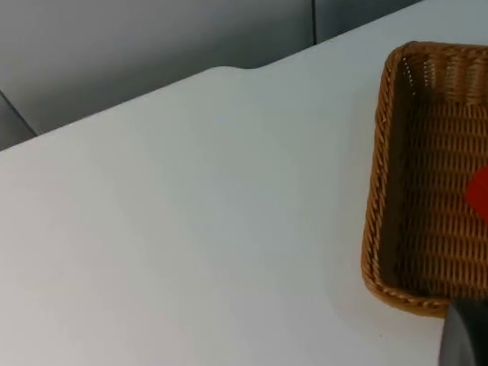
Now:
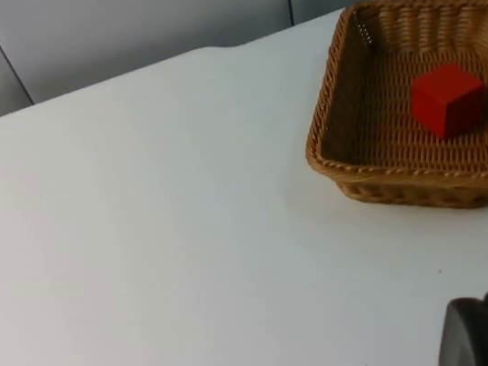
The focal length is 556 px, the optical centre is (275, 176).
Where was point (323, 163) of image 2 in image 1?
[383, 289]
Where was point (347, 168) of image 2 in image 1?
[411, 300]
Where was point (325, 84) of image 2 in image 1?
[376, 171]
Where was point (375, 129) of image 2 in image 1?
[423, 211]
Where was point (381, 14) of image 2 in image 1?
[429, 61]
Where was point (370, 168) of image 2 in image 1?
[435, 301]
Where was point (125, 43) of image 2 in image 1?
[130, 62]
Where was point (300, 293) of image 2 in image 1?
out of view
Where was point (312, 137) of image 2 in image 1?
[367, 249]
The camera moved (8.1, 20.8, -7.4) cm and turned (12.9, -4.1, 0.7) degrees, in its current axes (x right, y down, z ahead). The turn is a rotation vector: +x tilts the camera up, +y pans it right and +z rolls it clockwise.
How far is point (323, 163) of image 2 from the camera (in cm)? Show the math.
In image 1: (383, 289)
Lens distortion: small
Without the rotation = (383, 289) rotated by (-12.9, 4.1, -0.7) degrees = (437, 430)
Shift in y = 430 - 163 = 267 px
Pixels from centre = 430 - 176 = 254 px
Depth = (focal length · move down - pixels from centre · move ahead) / shift = (556 · 20.8 - 254 · (-7.4)) / 267 = (11564.8 - (-1879.6)) / 267 = 13444.4 / 267 = 50.4 cm
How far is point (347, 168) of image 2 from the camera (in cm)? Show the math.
In image 1: (411, 300)
Lens distortion: small
Without the rotation = (411, 300) rotated by (-12.9, 4.1, -0.7) degrees = (470, 443)
Shift in y = 443 - 168 = 275 px
Pixels from centre = 443 - 176 = 267 px
Depth = (focal length · move down - pixels from centre · move ahead) / shift = (556 · 20.8 - 267 · (-7.4)) / 275 = (11564.8 - (-1975.8)) / 275 = 13540.6 / 275 = 49.2 cm
